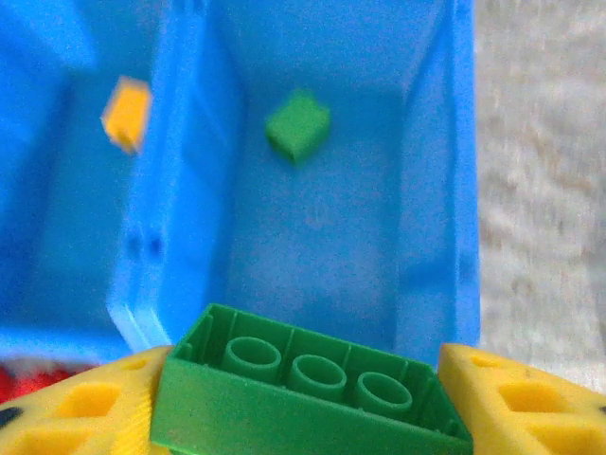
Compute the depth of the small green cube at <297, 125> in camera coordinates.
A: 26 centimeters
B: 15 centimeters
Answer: A
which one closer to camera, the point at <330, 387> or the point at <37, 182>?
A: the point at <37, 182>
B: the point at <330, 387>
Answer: B
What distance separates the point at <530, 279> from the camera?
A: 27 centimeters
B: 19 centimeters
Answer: A
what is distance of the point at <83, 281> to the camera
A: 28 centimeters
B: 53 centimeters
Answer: A
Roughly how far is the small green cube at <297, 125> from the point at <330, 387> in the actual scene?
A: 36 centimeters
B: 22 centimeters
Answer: B
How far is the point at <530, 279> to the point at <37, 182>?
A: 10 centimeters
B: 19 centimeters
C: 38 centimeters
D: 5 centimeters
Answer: C
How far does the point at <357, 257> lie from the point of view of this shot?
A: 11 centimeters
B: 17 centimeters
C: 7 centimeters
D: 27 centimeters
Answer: D
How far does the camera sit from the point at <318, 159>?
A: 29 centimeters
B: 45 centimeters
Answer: A
